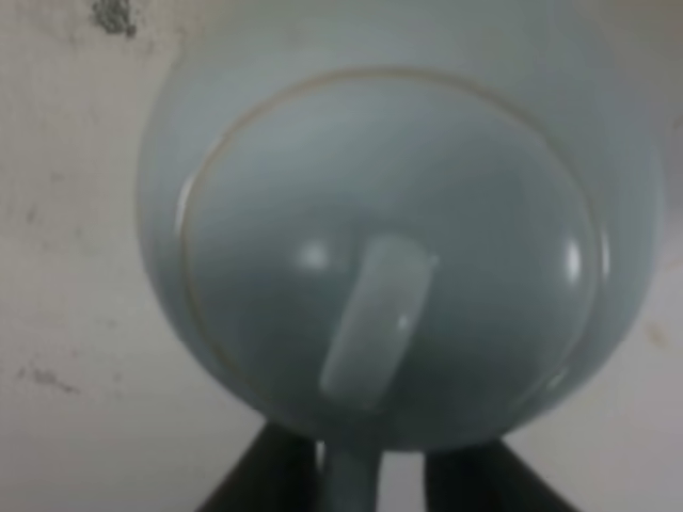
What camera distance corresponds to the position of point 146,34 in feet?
0.459

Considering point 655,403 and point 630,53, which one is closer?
point 630,53

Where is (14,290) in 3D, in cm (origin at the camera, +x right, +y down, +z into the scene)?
(-8.7, 0.9, 17.3)

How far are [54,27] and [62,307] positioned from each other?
0.072 m

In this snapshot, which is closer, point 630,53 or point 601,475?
point 630,53

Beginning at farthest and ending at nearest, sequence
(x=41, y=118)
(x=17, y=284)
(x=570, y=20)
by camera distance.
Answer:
(x=17, y=284) → (x=41, y=118) → (x=570, y=20)

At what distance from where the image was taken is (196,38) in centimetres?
13.9

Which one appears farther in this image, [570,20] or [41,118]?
[41,118]

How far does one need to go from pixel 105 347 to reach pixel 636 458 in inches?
5.70

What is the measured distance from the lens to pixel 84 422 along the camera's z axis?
0.626 ft

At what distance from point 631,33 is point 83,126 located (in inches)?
4.67

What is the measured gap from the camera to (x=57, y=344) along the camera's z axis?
7.05 inches

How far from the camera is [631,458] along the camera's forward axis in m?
0.173

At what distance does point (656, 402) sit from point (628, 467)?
0.073 ft

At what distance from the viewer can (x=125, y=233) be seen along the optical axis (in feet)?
0.529

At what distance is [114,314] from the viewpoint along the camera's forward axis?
17.2 cm

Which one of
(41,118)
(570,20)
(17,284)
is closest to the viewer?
(570,20)

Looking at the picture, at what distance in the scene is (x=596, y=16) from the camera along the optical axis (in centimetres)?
12.7

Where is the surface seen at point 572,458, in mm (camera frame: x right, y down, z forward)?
(61, 54, 175)

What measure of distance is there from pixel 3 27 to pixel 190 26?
42mm

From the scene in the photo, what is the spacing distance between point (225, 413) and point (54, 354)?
0.050 meters

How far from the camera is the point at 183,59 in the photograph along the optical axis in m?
0.140

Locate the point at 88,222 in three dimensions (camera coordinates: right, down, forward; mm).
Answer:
(-63, -9, 161)
